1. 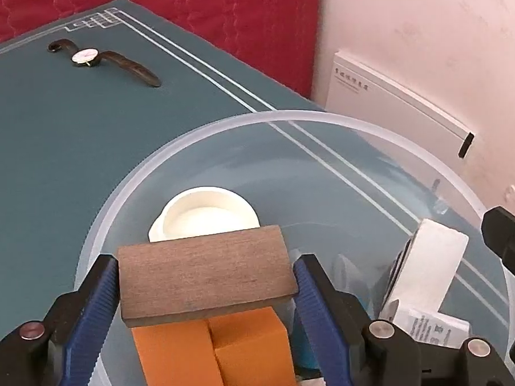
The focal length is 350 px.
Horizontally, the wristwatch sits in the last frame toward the left.
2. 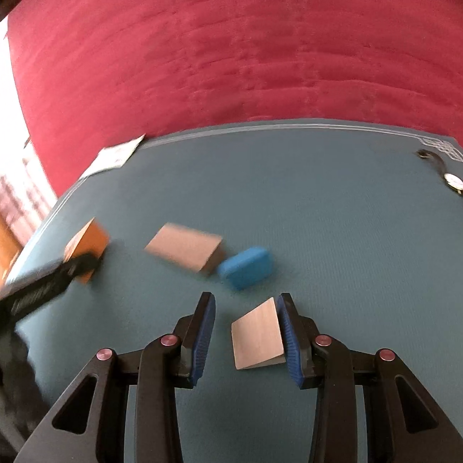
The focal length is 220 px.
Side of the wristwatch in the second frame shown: right.
